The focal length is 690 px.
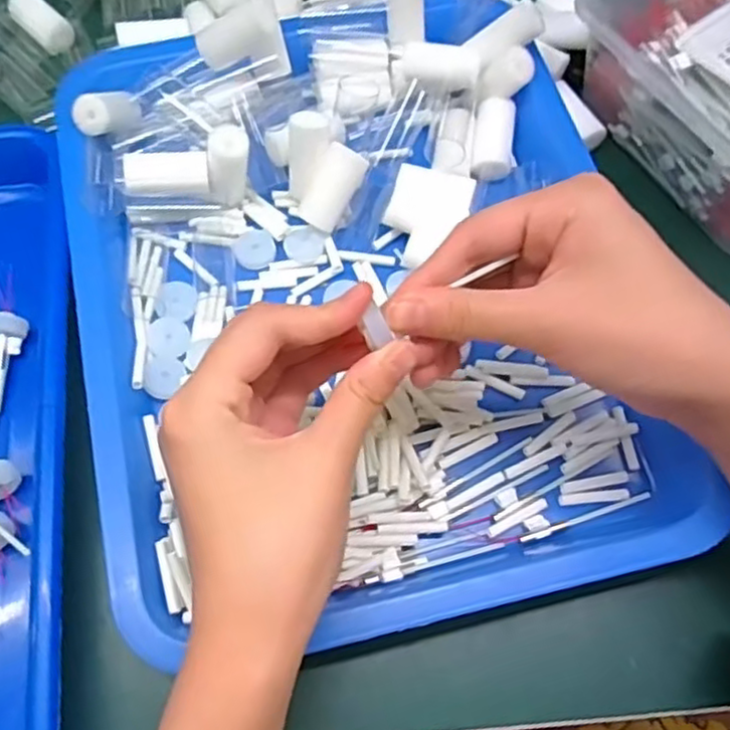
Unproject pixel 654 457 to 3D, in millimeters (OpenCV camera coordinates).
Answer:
(131, 43, 324)

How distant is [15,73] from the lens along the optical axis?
40.9cm

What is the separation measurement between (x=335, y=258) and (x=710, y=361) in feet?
0.615

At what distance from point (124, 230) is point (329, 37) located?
15.6 centimetres

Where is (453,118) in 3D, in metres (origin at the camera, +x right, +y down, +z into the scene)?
(0.047, -0.133, 0.390)

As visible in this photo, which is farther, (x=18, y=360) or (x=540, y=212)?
(x=18, y=360)

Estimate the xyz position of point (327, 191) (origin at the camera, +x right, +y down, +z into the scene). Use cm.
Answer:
(-2.0, -8.7, 35.7)

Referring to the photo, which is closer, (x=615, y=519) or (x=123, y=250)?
(x=615, y=519)

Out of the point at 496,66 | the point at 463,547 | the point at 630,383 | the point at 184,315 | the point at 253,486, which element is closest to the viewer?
the point at 253,486

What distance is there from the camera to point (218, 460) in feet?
0.715

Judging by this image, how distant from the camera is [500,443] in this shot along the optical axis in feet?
1.061

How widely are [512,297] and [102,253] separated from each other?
204mm

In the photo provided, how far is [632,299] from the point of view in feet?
0.779

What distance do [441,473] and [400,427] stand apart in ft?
0.090

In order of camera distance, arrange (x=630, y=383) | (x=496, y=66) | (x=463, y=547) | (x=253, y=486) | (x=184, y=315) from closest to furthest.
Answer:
(x=253, y=486) < (x=630, y=383) < (x=463, y=547) < (x=184, y=315) < (x=496, y=66)

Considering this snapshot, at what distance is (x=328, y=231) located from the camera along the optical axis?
363 mm

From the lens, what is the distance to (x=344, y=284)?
35.9 cm

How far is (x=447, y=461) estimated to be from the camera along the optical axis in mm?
318

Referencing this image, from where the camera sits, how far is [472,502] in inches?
12.25

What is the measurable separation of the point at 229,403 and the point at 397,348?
2.48 inches

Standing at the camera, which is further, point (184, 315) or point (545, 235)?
point (184, 315)

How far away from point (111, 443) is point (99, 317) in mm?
65

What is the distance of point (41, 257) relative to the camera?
0.334 metres
